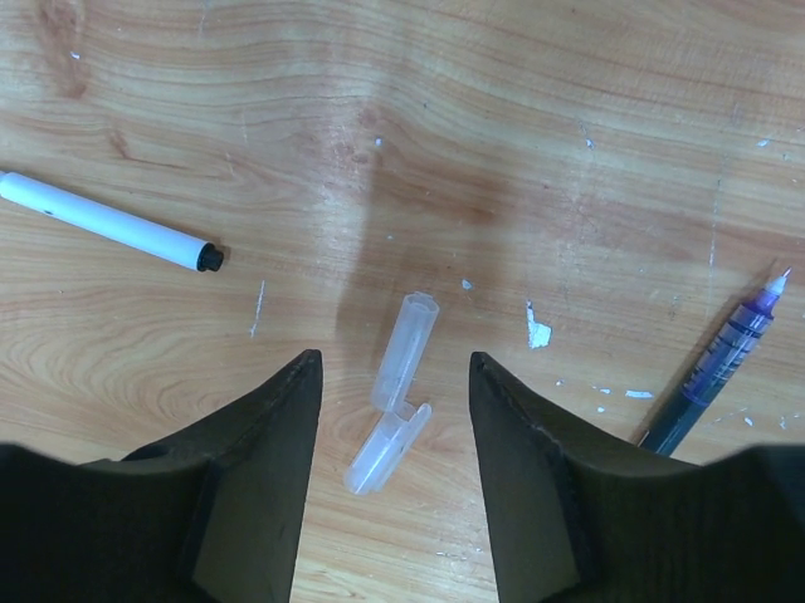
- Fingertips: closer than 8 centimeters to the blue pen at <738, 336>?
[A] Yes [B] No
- [B] No
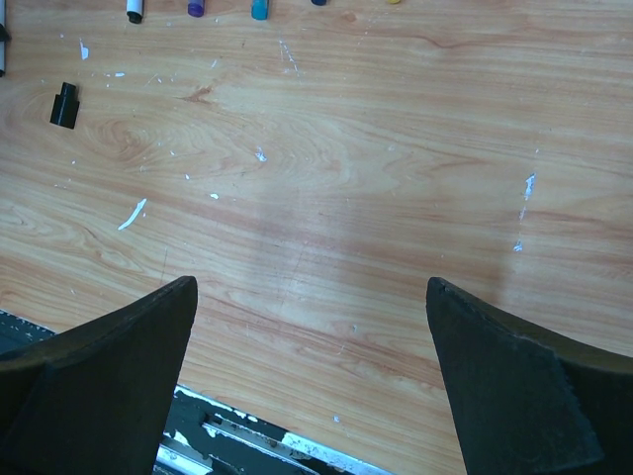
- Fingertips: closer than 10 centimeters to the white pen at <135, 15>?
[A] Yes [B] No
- [B] No
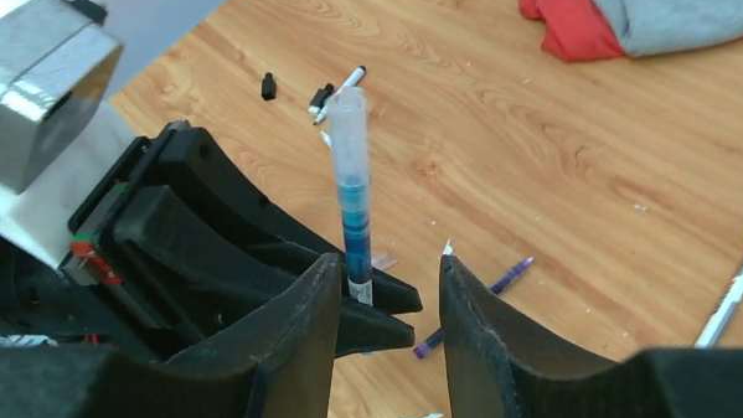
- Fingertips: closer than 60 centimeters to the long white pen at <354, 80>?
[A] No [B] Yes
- [B] Yes
